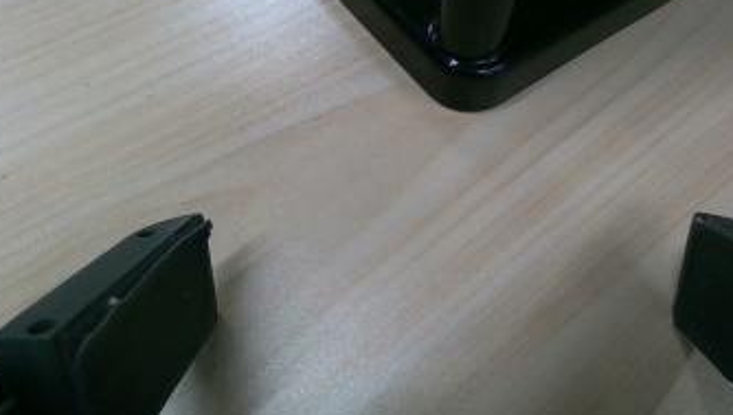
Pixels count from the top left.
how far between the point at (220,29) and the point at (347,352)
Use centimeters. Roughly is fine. 9
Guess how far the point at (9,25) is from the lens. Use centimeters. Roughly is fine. 14
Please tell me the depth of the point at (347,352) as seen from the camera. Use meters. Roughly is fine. 0.09
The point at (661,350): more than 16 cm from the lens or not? no
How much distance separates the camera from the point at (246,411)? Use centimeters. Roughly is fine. 9
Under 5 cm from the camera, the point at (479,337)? no
